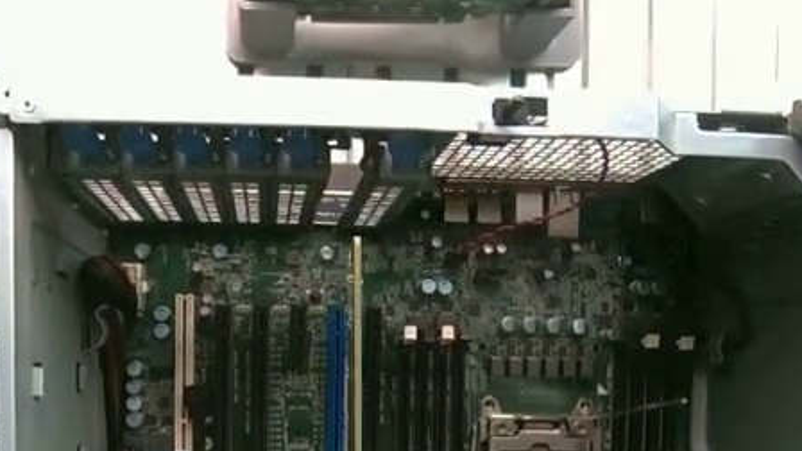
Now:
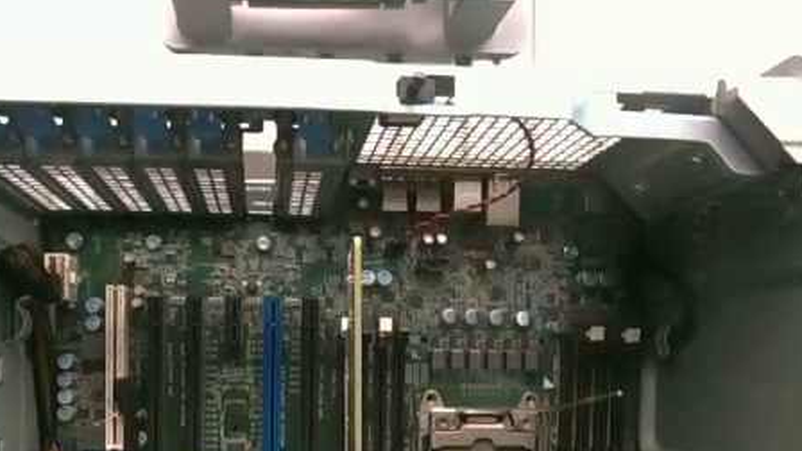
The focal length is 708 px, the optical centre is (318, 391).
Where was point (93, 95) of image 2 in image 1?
[195, 116]
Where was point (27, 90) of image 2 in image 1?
[140, 111]
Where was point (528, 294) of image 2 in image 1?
[583, 302]
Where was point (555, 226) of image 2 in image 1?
[610, 236]
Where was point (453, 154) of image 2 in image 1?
[521, 168]
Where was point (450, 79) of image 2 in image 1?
[543, 101]
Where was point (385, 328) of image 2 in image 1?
[447, 336]
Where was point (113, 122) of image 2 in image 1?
[207, 139]
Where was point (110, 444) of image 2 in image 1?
[179, 450]
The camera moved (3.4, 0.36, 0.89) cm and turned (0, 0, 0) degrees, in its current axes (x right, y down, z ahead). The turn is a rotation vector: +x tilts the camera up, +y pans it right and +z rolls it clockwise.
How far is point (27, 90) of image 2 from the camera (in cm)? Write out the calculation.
In image 1: (140, 111)
Lens distortion: small
With the camera's turn undone = (140, 111) rotated by (0, 0, 0) degrees = (140, 111)
Parallax in x = 140 − 27 = 113 px
Pixels from centre = 140 − 318 = -178 px
Depth = (focal length × move right − pixels from centre × move ahead) / parallax = (708 × 3.4 − (-178) × 0.89) / 113 = (2407.2 − (-158.42)) / 113 = 2565.62 / 113 = 22.7 cm
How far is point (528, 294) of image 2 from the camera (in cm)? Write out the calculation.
In image 1: (583, 302)
Lens distortion: small
With the camera's turn undone = (583, 302) rotated by (0, 0, 0) degrees = (583, 302)
Parallax in x = 583 − 528 = 55 px
Pixels from centre = 583 − 318 = 265 px
Depth = (focal length × move right − pixels from centre × move ahead) / parallax = (708 × 3.4 − 265 × 0.89) / 55 = (2407.2 − 235.85) / 55 = 2171.35 / 55 = 39.5 cm
